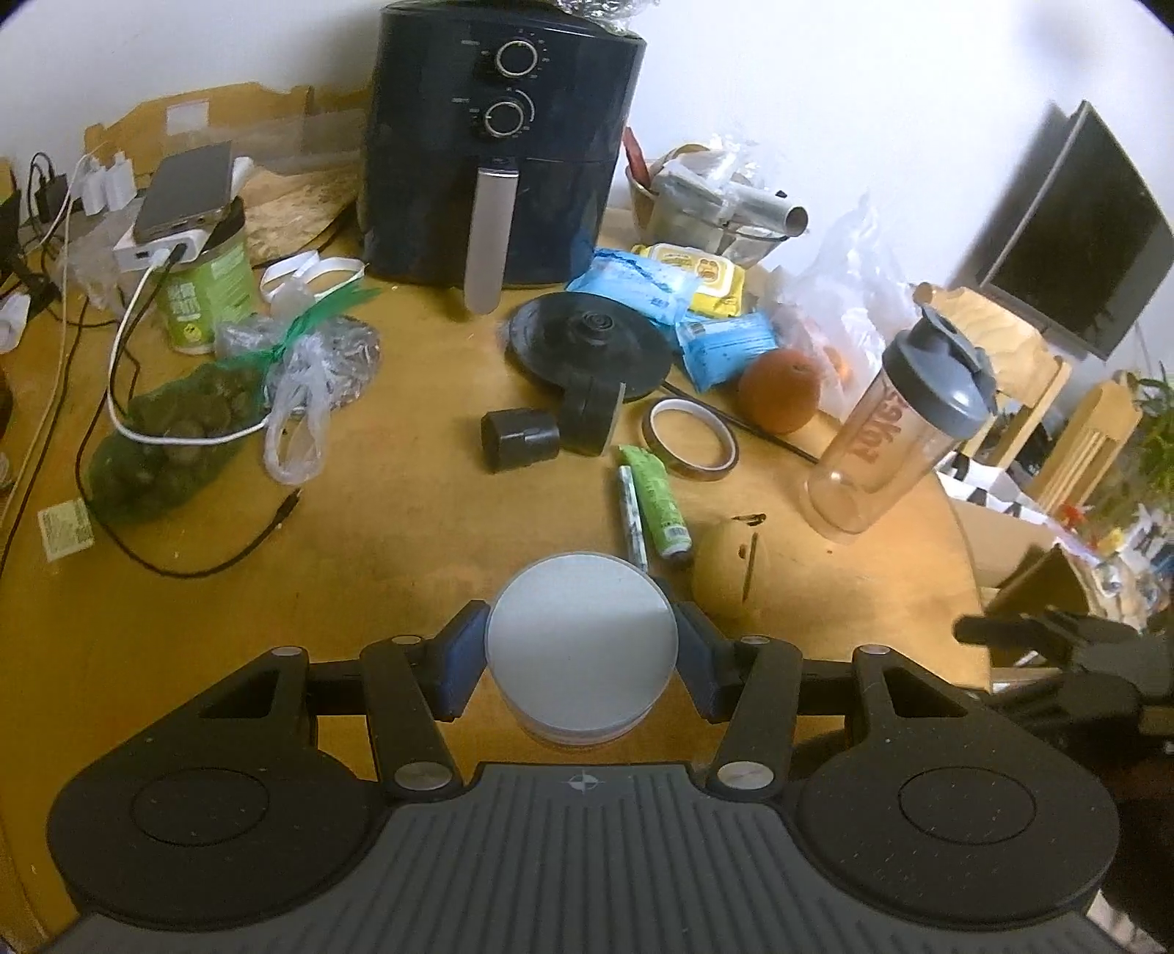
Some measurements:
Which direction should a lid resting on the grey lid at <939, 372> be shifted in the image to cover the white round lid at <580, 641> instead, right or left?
left
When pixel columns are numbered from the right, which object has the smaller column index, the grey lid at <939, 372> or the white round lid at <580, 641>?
the grey lid
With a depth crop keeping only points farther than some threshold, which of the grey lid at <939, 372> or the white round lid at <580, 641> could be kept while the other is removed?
the grey lid
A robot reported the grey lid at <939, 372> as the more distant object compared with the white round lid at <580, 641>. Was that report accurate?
yes
